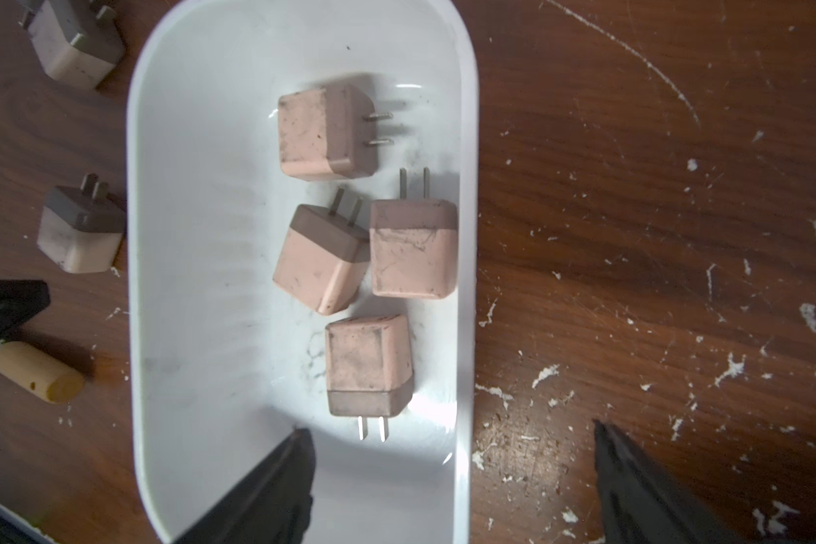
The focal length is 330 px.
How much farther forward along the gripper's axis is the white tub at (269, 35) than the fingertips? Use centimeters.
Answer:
about 12.9 centimeters
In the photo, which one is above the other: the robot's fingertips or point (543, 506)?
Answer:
the robot's fingertips
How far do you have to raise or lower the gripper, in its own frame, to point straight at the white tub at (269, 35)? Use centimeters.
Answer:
up by 10.7 centimeters
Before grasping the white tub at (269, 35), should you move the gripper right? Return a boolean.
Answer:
false
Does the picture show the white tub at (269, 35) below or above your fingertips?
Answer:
above
